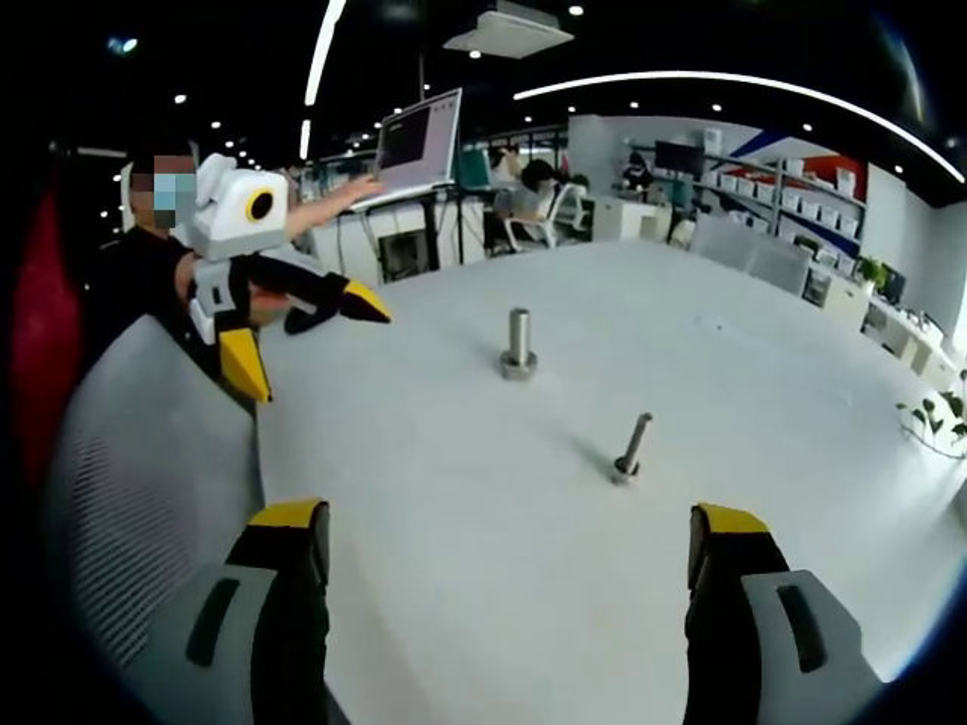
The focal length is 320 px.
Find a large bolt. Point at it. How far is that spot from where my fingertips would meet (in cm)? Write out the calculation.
Where the fingertips would meet: at (503, 514), depth ≈ 12.5 cm
Large bolt: at (519, 363), depth ≈ 30.4 cm
Ahead = object depth − fingertip depth = 30.4 − 12.5 = 17.9 cm
Right of the fingertips ≈ 2.0 cm
Down from the fingertips ≈ -6.6 cm
Straight-line distance = √(ahead² + right² + down²) = √(17.9² + 2.0² + (-6.6)²) = 19.2 cm
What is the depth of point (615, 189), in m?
3.526
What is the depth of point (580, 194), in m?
2.873
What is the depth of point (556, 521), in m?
0.182
